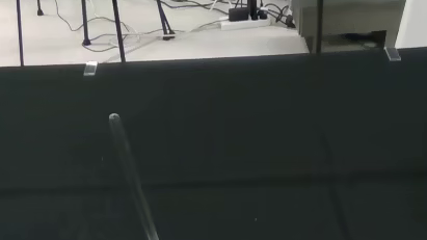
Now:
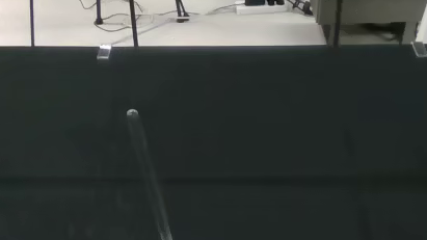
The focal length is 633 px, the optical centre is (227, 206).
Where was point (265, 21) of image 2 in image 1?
[249, 35]
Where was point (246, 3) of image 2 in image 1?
[230, 19]
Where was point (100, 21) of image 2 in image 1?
[87, 42]
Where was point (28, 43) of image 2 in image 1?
[17, 63]
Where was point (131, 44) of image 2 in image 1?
[118, 60]
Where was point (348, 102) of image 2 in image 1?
[325, 105]
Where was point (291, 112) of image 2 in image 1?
[270, 117]
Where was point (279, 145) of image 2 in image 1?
[260, 149]
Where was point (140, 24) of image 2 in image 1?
[127, 43]
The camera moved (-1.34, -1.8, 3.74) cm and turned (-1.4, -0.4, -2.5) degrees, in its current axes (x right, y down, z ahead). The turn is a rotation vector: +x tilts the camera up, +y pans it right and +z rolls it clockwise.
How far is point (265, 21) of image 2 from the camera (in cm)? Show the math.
Match in image 1: (249, 35)
Lens distortion: small
Corrected for the turn = (249, 35) rotated by (1.4, 0.4, 2.5) degrees = (261, 19)
Disparity in x = 261 − 265 = -4 px, too small to triangulate
Depth ≈ 275.7 cm
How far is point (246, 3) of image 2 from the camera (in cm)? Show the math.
Match in image 1: (230, 19)
Lens distortion: small
Corrected for the turn = (230, 19) rotated by (1.4, 0.4, 2.5) degrees = (243, 2)
Disparity in x = 243 − 246 = -3 px, too small to triangulate
Depth ≈ 284.3 cm
